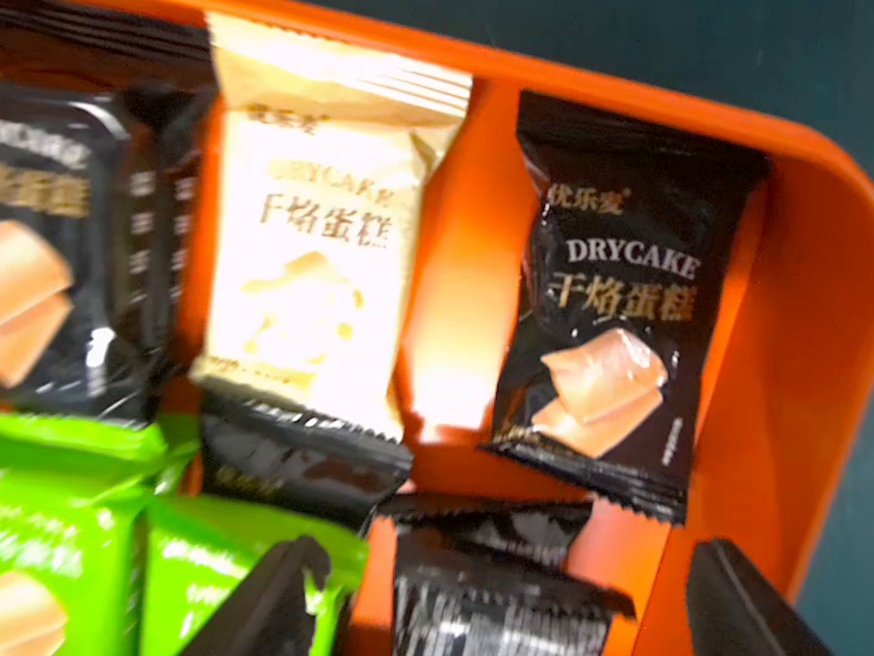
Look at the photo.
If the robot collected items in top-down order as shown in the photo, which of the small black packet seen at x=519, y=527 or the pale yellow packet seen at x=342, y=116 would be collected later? The small black packet.
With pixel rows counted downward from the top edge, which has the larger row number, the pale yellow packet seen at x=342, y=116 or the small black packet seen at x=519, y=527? The small black packet.
